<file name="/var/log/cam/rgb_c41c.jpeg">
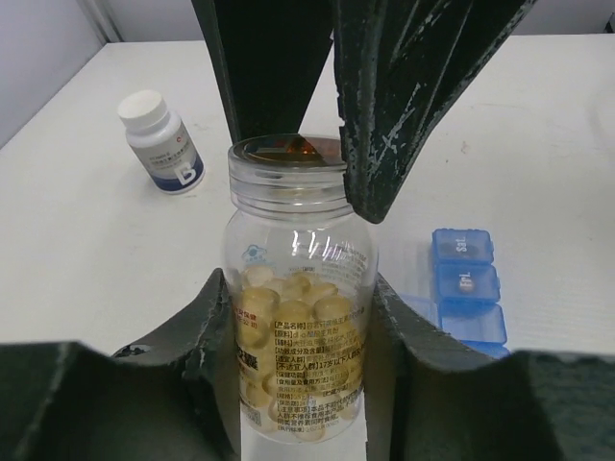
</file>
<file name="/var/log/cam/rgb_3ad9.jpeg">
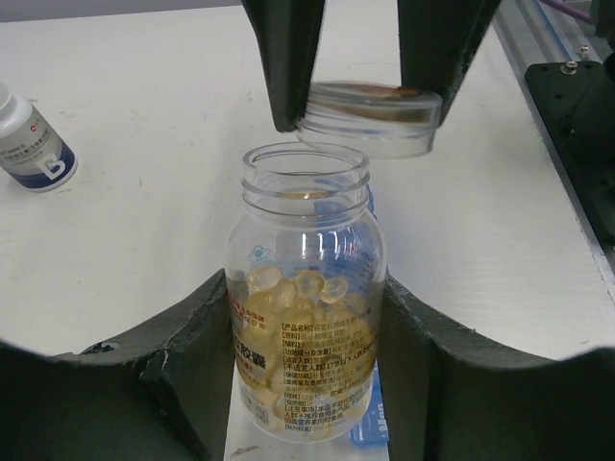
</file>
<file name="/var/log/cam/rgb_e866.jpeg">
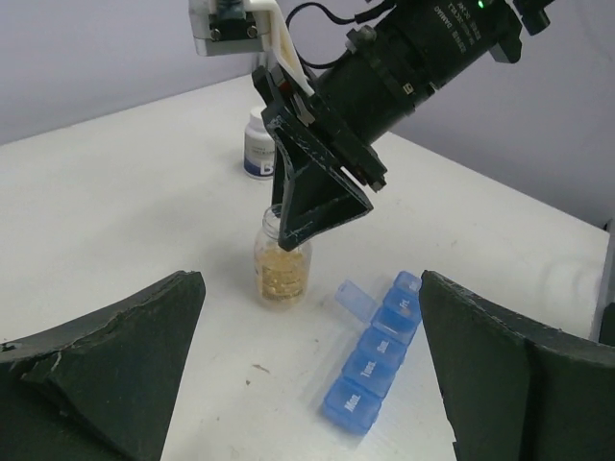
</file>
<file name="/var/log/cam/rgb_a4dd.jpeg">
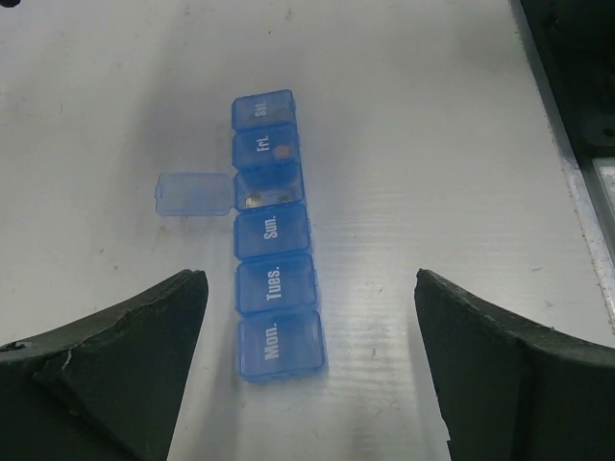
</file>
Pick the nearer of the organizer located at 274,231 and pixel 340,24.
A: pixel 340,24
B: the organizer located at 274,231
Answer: B
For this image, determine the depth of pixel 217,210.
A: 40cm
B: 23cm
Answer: B
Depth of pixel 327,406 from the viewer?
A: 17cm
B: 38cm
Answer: A
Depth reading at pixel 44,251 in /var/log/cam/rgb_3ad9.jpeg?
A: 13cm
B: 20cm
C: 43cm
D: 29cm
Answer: D
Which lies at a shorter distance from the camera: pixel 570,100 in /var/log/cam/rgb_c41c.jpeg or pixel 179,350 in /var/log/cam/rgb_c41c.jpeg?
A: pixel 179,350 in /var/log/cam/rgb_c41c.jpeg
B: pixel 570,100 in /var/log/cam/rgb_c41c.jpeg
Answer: A
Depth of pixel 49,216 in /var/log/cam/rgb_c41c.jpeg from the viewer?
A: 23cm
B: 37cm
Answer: B
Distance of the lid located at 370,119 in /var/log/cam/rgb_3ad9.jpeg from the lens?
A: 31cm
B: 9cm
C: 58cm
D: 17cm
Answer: B
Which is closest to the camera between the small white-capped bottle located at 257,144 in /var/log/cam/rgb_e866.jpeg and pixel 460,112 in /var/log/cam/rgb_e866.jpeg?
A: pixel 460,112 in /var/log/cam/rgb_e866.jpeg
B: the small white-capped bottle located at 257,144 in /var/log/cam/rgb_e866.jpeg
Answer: B
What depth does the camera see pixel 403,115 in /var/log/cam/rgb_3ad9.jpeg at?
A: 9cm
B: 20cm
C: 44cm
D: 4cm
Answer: A
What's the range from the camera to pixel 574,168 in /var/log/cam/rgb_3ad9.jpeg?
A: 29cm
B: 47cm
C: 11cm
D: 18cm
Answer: A
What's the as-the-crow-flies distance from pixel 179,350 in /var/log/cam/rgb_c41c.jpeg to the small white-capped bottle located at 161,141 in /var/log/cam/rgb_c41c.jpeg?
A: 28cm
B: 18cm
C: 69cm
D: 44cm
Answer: A
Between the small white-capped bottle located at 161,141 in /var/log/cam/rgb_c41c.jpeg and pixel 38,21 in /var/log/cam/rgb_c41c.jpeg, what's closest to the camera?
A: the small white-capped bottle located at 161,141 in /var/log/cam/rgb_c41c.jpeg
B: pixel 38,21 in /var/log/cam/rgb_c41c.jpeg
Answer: A
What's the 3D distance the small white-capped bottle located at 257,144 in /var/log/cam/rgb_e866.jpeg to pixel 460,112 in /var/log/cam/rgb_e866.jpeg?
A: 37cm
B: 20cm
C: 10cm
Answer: A
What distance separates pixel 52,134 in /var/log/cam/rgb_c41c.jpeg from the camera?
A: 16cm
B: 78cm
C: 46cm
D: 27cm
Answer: C
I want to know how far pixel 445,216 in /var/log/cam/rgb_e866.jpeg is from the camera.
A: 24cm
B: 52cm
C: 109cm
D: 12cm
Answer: B
